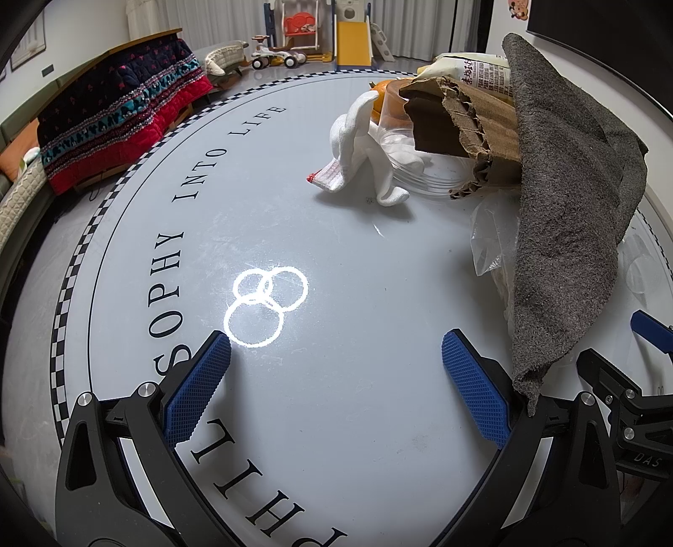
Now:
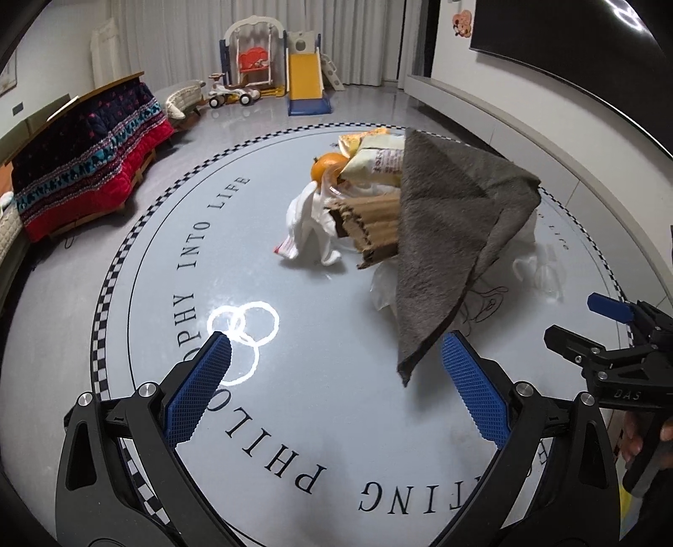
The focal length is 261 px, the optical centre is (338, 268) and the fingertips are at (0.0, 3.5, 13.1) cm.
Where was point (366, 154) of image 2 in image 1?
[450, 62]
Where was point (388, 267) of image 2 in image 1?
[503, 202]
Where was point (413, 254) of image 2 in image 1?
[554, 181]
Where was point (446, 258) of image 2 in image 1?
[592, 201]
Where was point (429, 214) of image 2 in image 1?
[562, 133]
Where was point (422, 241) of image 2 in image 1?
[563, 164]
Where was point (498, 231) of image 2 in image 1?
[626, 189]
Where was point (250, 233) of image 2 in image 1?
[276, 160]
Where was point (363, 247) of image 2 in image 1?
[476, 148]
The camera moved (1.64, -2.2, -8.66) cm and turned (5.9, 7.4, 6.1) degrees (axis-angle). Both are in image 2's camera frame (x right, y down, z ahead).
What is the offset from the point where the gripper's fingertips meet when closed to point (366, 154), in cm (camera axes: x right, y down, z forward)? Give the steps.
In image 1: (450, 62)
Lens distortion: too large to triangulate
Depth by eye ≈ 22.4 cm
Right of the camera ≈ 2.6 cm
Down from the camera ≈ -10.6 cm
From the fingertips = (right, down, depth) - fingertips = (2.6, -10.6, 22.4) - (0.0, 3.5, 13.1) = (2.6, -14.1, 9.3) cm
Would the fingertips close on that exact spot? no
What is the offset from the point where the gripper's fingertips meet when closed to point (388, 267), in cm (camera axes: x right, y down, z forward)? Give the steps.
In image 1: (503, 202)
Lens distortion: too large to triangulate
Depth by eye ≈ 18.6 cm
Right of the camera = (x - centre x) × depth / focal length = (388 - 338) × 18.6 / 261 = 3.6 cm
Down from the camera = (y - centre y) × depth / focal length = (267 - 268) × 18.6 / 261 = -0.1 cm
From the fingertips = (right, down, depth) - fingertips = (3.6, -0.1, 18.6) - (0.0, 3.5, 13.1) = (3.6, -3.6, 5.5) cm
Would the fingertips close on that exact spot? no
